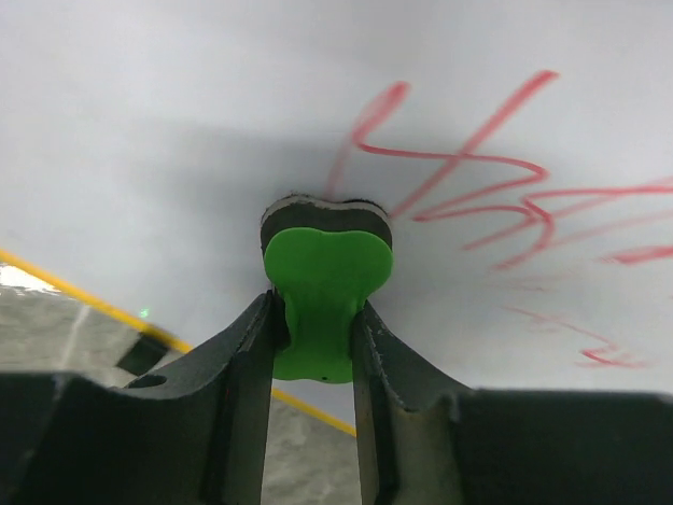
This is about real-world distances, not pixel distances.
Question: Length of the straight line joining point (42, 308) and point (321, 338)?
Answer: 5.6 inches or so.

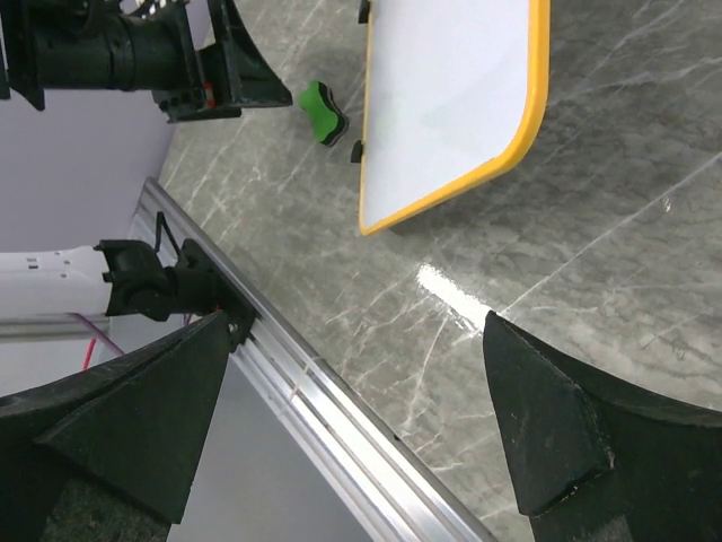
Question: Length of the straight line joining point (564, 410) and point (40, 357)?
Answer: 37.6 inches or so.

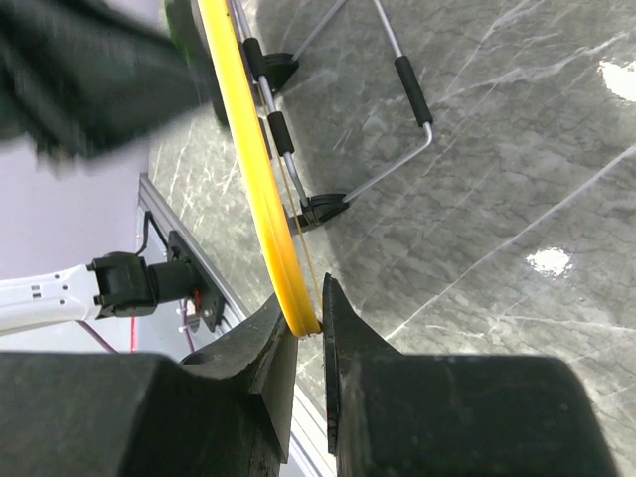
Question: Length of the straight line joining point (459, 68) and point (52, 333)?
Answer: 37.8 inches or so.

